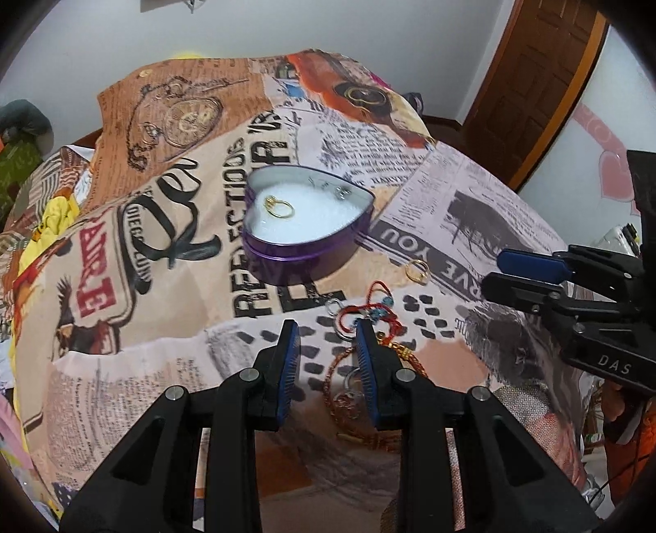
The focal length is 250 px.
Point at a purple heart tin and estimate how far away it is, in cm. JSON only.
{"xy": [292, 263], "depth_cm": 14.7}
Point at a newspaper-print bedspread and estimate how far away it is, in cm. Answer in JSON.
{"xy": [146, 298], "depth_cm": 15.4}
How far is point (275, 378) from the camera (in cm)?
7.9
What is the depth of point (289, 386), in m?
0.085
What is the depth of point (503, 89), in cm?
118.9
